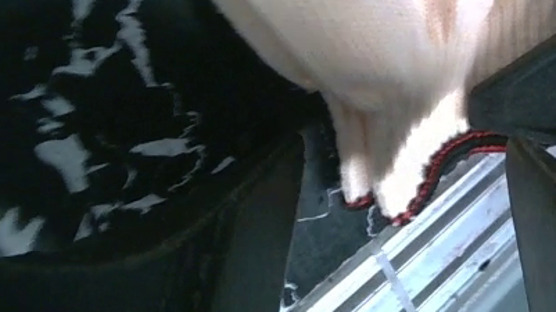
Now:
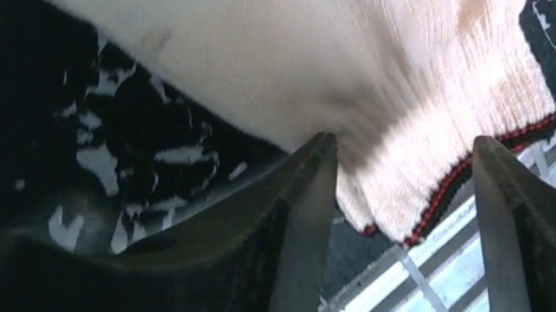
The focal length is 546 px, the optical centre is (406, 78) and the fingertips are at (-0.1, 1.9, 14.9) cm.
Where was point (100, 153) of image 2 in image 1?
[66, 144]
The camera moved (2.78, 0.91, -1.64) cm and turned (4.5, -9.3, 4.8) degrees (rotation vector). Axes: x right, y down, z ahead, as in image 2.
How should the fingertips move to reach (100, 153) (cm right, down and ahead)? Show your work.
In image 1: (66, 144)
Lens distortion: small
Corrected for the turn = (66, 144) rotated by (-4.5, 9.3, -4.8) degrees = (183, 204)
Shift in x = 183 - 100 = 83 px
Pixels from centre = 183 - 406 = -223 px
Depth = (focal length · move right - pixels from centre · move ahead) / shift = (546 · 2.78 - (-223) · (-1.64)) / 83 = (1517.88 - 365.72) / 83 = 1152.16 / 83 = 13.9 cm
Right of the camera = (x - centre x) · depth / focal length = (100 - 406) · 13.9 / 546 = -7.8 cm
Down from the camera = (y - centre y) · depth / focal length = (153 - 78) · 13.9 / 546 = 1.9 cm
From the fingertips = (right, down, depth) - fingertips = (-7.8, 1.9, 13.9) - (-0.1, 1.9, 14.9) = (-7.7, 0.0, -1.0) cm
If I closed now, would that point be between the fingertips? no
